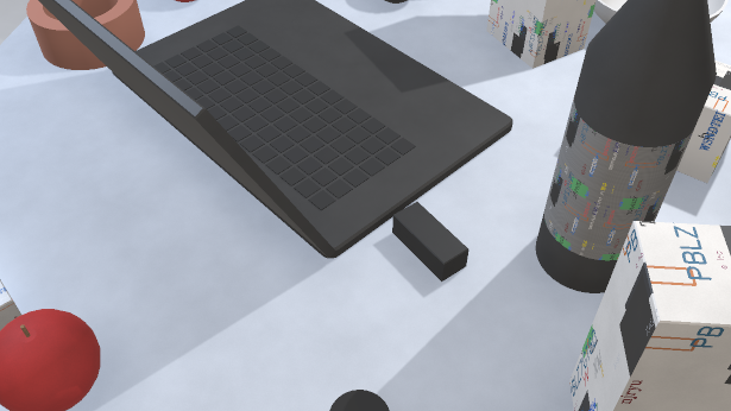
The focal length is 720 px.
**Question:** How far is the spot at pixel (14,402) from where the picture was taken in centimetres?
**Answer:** Estimated at 44.3 cm.

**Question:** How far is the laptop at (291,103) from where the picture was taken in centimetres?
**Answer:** Estimated at 67.9 cm.

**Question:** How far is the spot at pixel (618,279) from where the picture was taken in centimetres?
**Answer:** Estimated at 39.7 cm.

